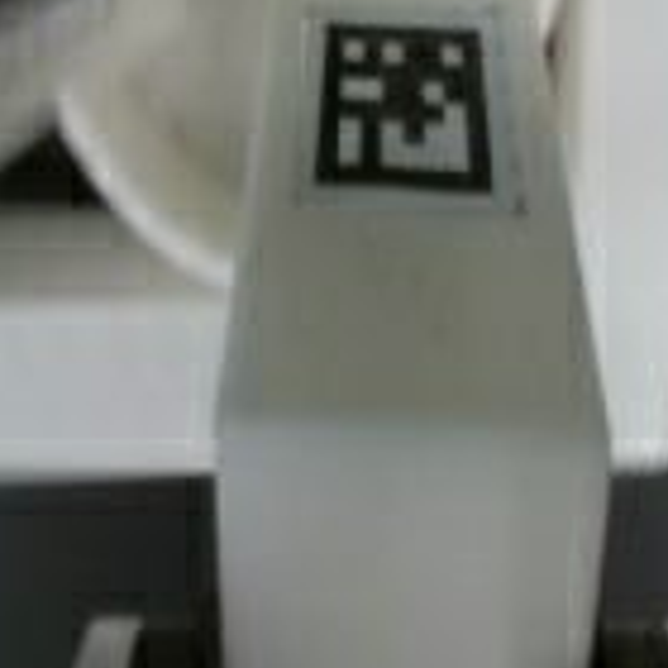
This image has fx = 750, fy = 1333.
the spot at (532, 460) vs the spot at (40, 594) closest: The spot at (532, 460)
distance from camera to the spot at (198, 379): 14 cm
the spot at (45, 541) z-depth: 19 cm
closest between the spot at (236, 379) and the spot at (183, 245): The spot at (236, 379)
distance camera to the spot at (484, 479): 6 cm
